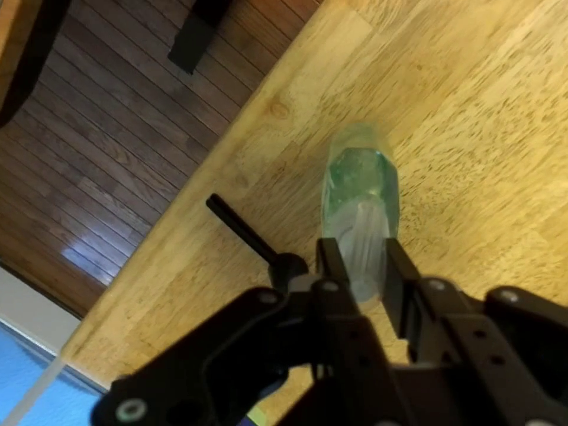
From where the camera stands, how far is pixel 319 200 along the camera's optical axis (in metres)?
0.359

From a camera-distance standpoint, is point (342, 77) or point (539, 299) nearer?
point (539, 299)

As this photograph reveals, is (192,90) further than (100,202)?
No

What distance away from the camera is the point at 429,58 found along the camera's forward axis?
304 mm

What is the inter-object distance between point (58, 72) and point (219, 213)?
3.872 feet

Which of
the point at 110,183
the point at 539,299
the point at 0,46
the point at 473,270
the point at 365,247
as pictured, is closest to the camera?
the point at 539,299

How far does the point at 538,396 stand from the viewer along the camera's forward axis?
0.251ft

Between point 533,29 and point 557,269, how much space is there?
189 millimetres

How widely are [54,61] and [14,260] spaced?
79.4 centimetres

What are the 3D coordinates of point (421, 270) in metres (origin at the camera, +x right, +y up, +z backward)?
(0.118, -0.049, -0.372)

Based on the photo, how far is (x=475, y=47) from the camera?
29.7 centimetres

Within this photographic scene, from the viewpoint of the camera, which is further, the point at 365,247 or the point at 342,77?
the point at 342,77

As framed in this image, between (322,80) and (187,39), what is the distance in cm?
92.1

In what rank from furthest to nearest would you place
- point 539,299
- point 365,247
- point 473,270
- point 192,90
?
point 192,90, point 473,270, point 365,247, point 539,299

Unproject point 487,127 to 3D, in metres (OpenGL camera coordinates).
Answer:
(0.148, 0.062, -0.317)

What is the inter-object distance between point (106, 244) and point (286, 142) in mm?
1362

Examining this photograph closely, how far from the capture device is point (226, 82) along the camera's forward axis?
1.233 meters

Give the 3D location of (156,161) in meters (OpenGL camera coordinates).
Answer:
(-0.403, 0.162, -1.370)

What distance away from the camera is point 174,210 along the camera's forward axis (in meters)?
0.385

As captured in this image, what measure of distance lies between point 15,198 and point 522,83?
1633 mm

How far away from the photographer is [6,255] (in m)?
1.625

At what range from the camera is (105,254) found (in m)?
1.560

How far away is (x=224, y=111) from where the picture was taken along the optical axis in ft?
4.164
